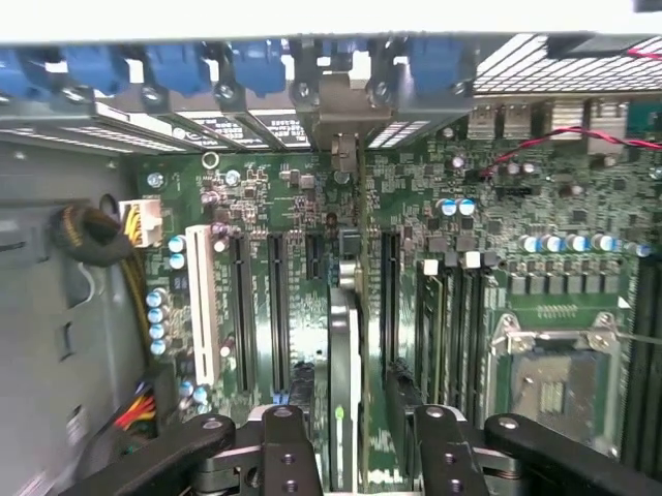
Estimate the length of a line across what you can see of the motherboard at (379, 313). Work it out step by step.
Physical span ≈ 27.1 cm
Endpoints: (150, 333), (635, 291)
Apparent span = √((635 - 150)² + (333 - 291)²) = 487 px
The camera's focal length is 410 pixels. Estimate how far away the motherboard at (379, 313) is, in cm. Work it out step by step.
Depth = focal length · physical span / apparent span = 410 · 27.1 / 487 = 22.8 cm
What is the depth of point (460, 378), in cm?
23.4
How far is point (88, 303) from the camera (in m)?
0.186
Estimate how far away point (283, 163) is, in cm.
21.6
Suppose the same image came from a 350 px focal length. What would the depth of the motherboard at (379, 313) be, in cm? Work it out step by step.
Depth = focal length · physical span / apparent span = 350 · 27.1 / 487 = 19.5 cm
